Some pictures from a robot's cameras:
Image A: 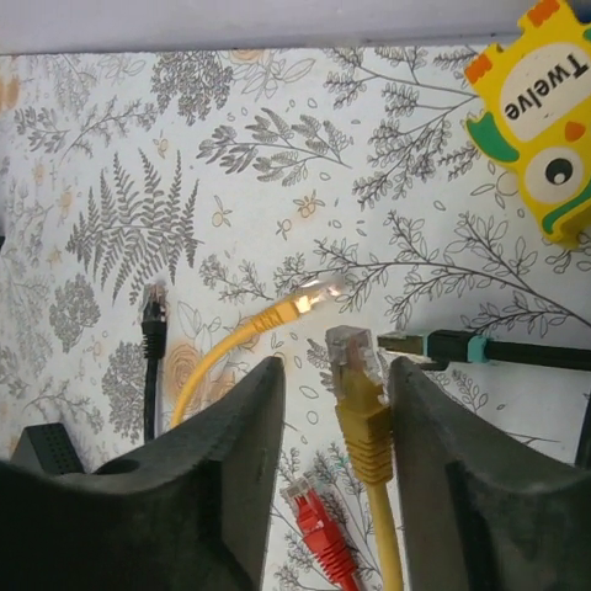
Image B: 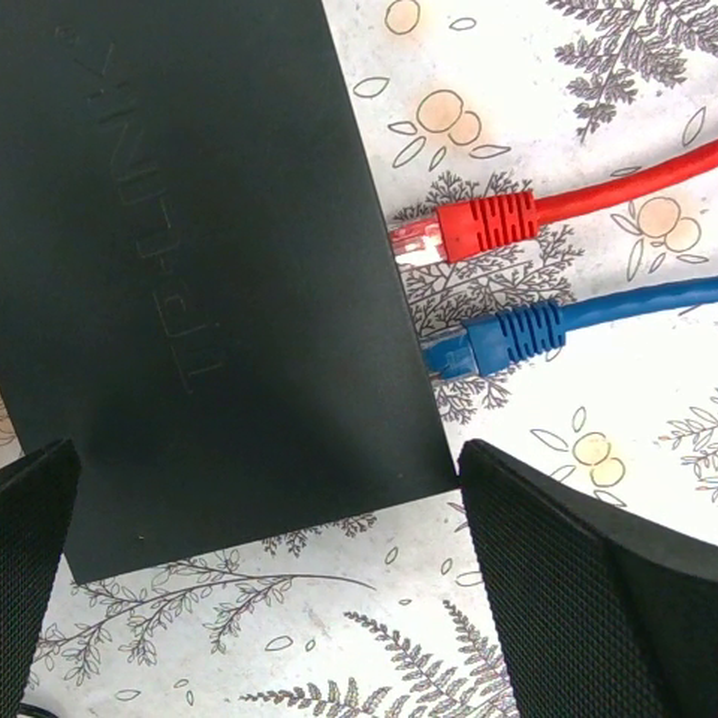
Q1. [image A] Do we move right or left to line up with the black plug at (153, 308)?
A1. Left

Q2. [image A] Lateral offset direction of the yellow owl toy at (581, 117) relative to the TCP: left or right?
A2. Right

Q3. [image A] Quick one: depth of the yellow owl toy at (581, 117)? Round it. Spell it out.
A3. Sixteen centimetres

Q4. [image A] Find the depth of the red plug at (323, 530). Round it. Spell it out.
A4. Twenty-two centimetres

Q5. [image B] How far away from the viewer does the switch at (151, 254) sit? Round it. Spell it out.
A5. Fifteen centimetres

